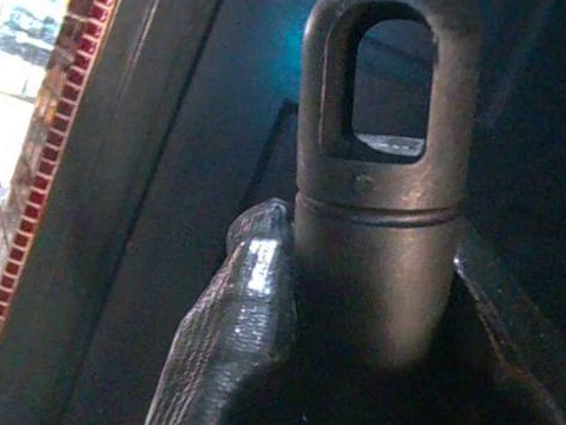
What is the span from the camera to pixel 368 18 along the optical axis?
64 mm

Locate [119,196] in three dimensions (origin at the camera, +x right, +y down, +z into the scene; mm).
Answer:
(-206, -20, 616)

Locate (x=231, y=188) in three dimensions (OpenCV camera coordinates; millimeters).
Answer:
(-64, -30, 598)

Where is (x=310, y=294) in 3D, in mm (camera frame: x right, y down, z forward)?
(4, 12, 68)

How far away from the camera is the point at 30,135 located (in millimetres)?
675

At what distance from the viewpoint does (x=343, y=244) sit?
0.210 feet

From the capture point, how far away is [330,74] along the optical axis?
0.066 meters

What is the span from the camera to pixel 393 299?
0.209ft

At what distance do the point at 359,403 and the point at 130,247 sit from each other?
593mm

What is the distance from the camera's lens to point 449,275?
66mm

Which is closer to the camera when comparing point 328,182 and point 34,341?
point 328,182

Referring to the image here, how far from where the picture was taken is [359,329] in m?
0.065

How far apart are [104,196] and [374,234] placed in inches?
23.51

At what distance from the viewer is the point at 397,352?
66 mm

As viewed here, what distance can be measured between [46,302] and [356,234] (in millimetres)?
659

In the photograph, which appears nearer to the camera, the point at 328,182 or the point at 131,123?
the point at 328,182

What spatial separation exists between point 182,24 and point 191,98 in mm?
84

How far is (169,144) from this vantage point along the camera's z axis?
0.595 m

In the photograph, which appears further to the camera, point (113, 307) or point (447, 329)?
point (113, 307)

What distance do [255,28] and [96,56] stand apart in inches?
7.13
